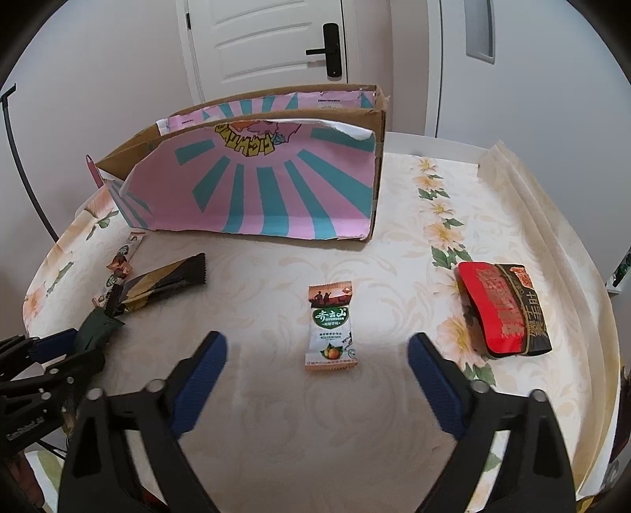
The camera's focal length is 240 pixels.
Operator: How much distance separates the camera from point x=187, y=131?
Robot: 13.7 cm
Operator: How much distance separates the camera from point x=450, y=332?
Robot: 12.8 cm
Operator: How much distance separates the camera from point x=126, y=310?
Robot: 15.1 cm
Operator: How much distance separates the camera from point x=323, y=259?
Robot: 17.8 cm
